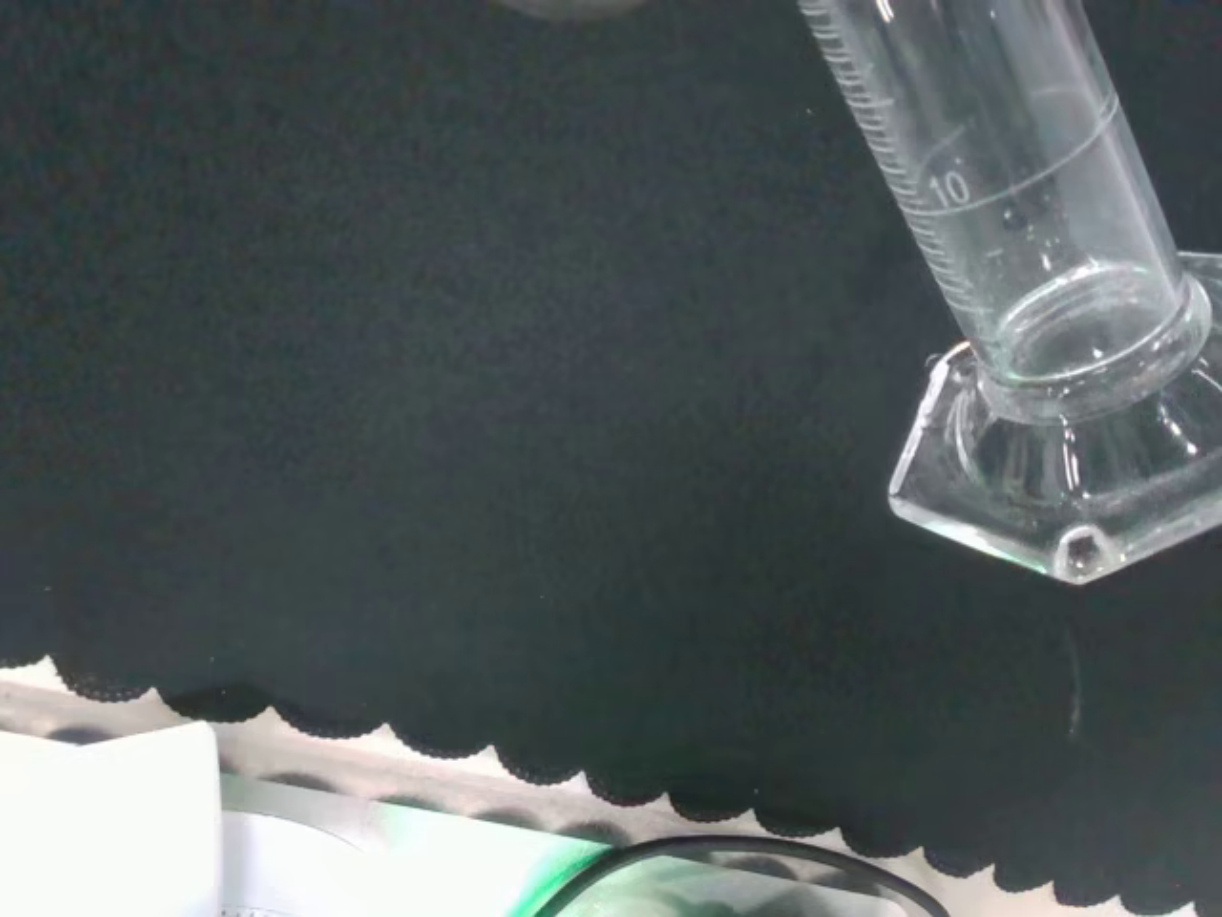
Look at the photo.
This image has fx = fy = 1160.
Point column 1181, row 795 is 0 cm above the table.
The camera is 30 cm above the table.
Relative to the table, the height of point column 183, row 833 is 3 cm.
